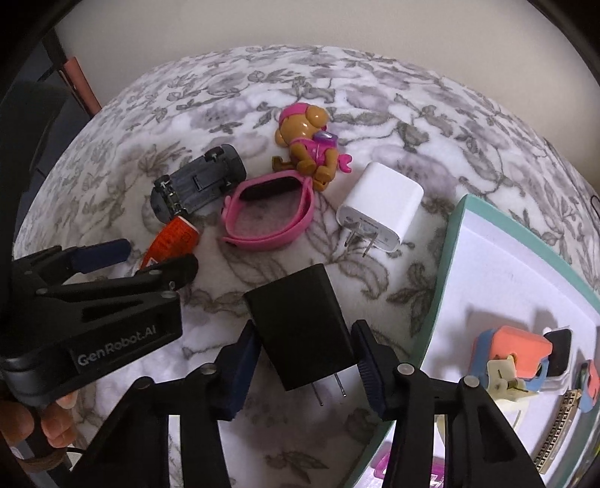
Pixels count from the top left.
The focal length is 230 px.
Give me the depth of the point at [172, 267]. (in mm) No need to be exact.
Its depth is about 118 mm.

Estimate the distance that separates the point at [356, 114] and the point at [152, 345]. (in mm) No need to be exact.
~239 mm

Could you work out the distance between the point at [123, 274] and the point at [290, 331]? (in mm) No need to be exact.
Roughly 154 mm.

Judging by depth only, is the point at [451, 231] nearer to the viewer than the point at [152, 345]? (yes/no)
No

Which one is deeper in the image, the point at [123, 274] or the point at [311, 400]?
The point at [123, 274] is deeper.

If you measured straight from the point at [172, 267] to the point at [311, 400] with a ruler, what would you get? (in mm) No need to be exact.
My estimate is 110 mm.

What is the distance between the camera and the point at [356, 114]? (in mm) No need to be exact.
That's 187 mm.

